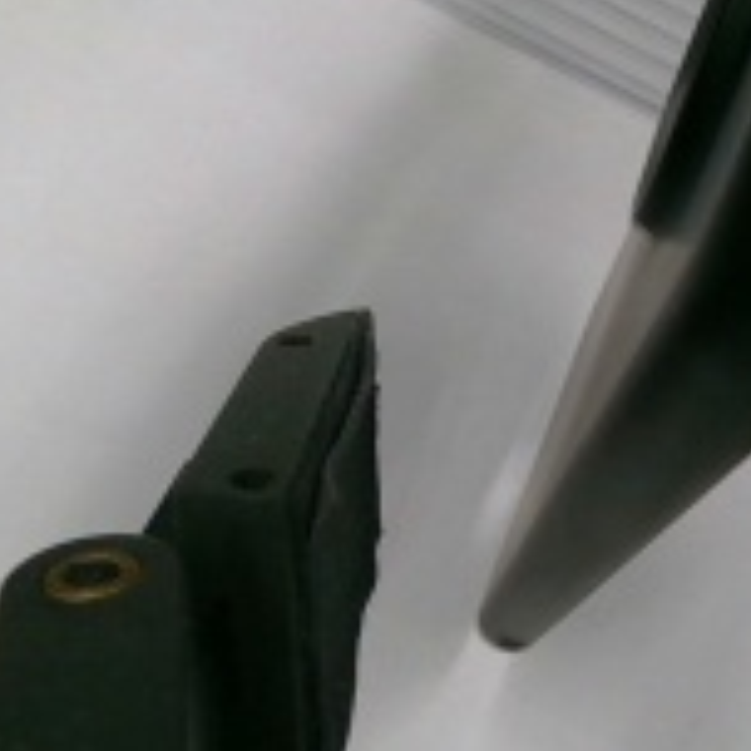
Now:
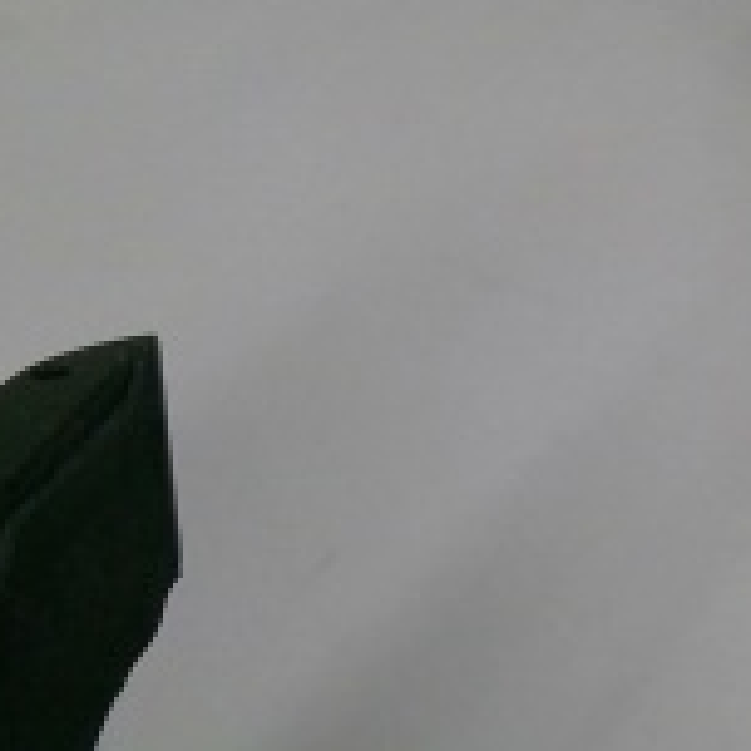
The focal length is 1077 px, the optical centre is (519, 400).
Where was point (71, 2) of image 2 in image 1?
out of view
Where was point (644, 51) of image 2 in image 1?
[255, 96]
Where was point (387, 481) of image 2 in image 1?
hidden
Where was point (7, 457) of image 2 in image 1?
on the gripper
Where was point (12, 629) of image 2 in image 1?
on the gripper
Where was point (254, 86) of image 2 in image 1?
out of view
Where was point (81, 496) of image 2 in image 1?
on the gripper
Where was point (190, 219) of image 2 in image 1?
out of view
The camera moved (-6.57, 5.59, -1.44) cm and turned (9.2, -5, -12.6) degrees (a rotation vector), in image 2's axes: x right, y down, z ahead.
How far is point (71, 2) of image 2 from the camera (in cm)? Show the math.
Match in image 1: out of view, so can't triangulate
Depth by eye ≈ 27.3 cm
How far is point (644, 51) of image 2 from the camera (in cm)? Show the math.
Match in image 1: (255, 96)
Lens distortion: small
Corrected for the turn = (255, 96) rotated by (-9.2, 5, 12.6) degrees = (410, 241)
Shift in x = 410 - 644 = -234 px
Pixels from centre = 410 - 519 = -109 px
Depth = (focal length × move right - pixels from centre × move ahead) / shift = (1077 × (-6.57) - (-109) × (-1.44)) / (-234) = (-7075.89 - 156.96) / (-234) = -7232.85 / (-234) = 30.9 cm
